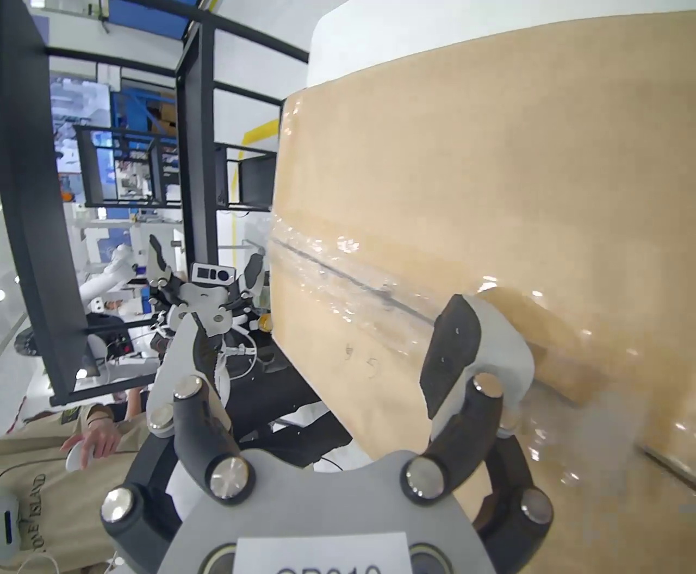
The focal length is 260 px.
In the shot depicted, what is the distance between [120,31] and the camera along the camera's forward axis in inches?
85.42

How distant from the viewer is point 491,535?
2.41 inches

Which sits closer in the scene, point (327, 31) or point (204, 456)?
point (204, 456)

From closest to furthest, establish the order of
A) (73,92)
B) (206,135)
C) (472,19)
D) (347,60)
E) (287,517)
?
(287,517)
(472,19)
(347,60)
(206,135)
(73,92)

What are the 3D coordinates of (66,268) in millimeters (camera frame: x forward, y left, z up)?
(628, 669, 46)

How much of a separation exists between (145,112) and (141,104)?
71 mm

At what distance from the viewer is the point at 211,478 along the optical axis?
0.06m

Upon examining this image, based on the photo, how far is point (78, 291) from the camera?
702mm

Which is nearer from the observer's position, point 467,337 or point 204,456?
point 204,456

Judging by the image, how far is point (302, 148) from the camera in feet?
0.71

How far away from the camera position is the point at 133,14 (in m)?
2.08

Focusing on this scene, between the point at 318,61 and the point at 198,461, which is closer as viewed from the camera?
the point at 198,461

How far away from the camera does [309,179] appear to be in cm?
21.3

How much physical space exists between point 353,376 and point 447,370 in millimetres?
125

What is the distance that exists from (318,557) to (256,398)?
81.1 cm

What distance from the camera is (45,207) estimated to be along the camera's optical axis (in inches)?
20.81

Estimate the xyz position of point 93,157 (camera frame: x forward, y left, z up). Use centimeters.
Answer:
(110.9, 107.9, 57.1)

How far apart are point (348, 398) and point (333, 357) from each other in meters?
0.03

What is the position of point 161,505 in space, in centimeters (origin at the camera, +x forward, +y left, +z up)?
(6.5, 4.5, -5.6)

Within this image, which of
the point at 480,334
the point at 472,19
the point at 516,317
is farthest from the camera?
the point at 472,19

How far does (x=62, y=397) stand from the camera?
517mm

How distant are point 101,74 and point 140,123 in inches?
18.08

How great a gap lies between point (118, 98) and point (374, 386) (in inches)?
129.59
